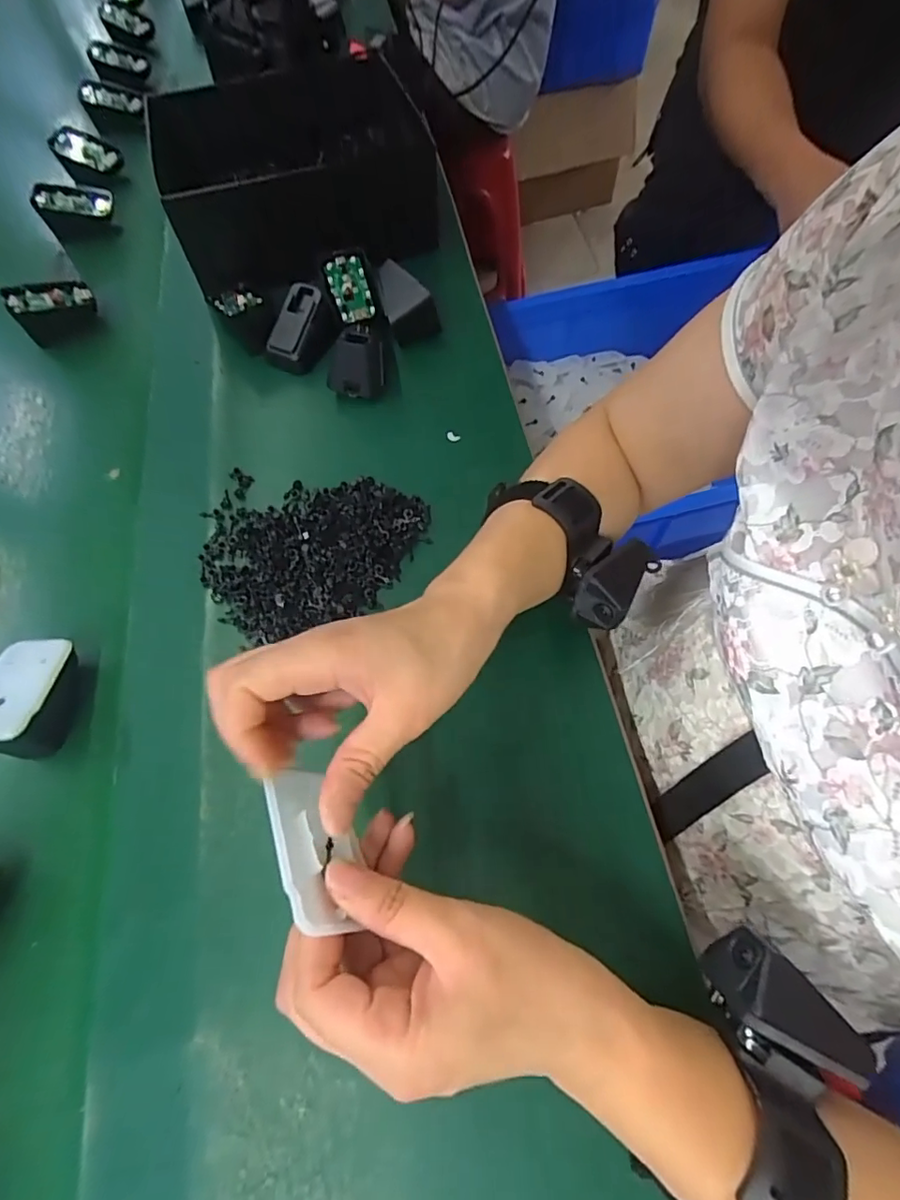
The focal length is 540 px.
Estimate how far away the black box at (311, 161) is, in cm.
50.9
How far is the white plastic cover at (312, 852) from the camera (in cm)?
21.7
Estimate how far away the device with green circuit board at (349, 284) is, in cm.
47.3
